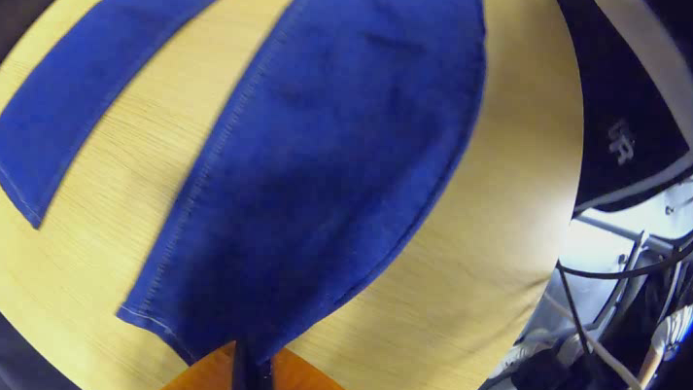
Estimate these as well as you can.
Input: Tell me the distance from the viewpoint to the light wooden table at pixel (100,239). Roughly is fine.
Output: 176 millimeters
Input: What's the distance from my viewpoint to the spot at (480,154)? Roughly is fine.
Output: 212 millimeters
Input: Who is nearer to the camera, the spot at (107,95) or the spot at (164,299)?
Output: the spot at (164,299)
